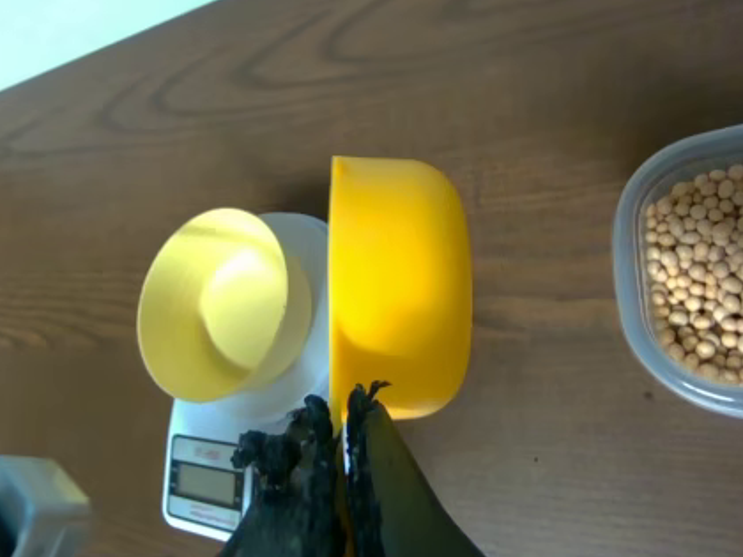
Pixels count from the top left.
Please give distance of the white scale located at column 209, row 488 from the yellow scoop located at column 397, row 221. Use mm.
330
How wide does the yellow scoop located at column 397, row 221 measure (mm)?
29
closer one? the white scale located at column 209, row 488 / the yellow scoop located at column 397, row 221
yellow scoop
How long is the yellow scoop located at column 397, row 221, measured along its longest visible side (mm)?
54
